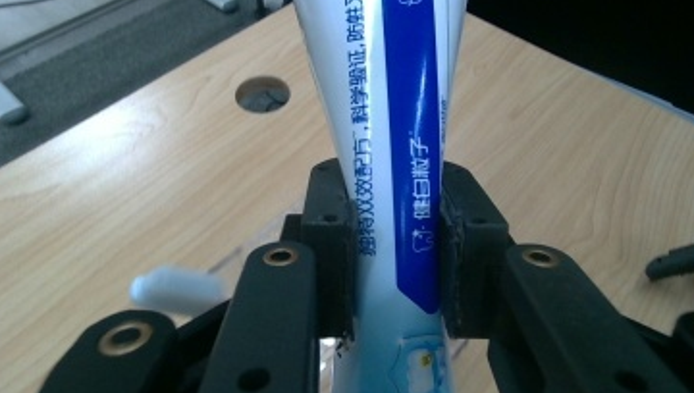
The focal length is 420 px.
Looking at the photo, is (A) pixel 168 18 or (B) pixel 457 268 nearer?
(B) pixel 457 268

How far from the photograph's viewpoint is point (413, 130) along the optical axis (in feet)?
0.28

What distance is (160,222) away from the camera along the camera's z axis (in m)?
0.30

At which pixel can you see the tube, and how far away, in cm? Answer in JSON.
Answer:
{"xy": [400, 162], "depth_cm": 8.7}

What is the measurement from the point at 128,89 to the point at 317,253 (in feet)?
4.41

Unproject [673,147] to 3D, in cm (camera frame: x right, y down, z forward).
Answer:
(29.4, -4.4, 36.5)

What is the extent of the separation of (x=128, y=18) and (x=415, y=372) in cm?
163.6

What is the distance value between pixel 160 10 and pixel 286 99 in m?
1.31

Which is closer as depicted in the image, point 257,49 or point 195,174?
point 195,174

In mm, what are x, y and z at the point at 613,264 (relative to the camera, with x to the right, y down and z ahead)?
(195, 50, 297)

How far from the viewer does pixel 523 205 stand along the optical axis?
1.059 ft

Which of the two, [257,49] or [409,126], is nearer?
[409,126]

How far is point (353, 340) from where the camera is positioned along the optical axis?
89 mm

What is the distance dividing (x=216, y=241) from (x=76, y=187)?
0.12 meters

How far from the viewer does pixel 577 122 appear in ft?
1.24

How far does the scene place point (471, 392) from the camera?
0.807 ft

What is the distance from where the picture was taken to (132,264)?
0.28 meters

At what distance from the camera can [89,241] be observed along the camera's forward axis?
0.962ft
